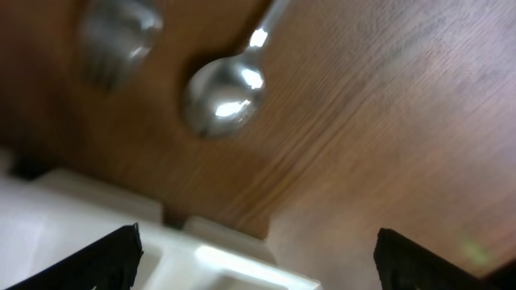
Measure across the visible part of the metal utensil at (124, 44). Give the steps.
Physical size ≈ 3.4 cm
Edge pixels: (82, 44), (151, 44)
Size in pixels = 151 − 82 = 69 px
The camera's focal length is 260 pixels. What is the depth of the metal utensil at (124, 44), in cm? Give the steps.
Distance = focal length × physical size ÷ size in pixels = 260 × 3.4 ÷ 69 = 12.8 cm
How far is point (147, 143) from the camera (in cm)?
16.6
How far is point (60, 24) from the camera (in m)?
0.13
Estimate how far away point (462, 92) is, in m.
0.17
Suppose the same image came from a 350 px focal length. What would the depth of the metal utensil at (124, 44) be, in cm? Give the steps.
Distance = focal length × physical size ÷ size in pixels = 350 × 3.4 ÷ 69 = 17.2 cm
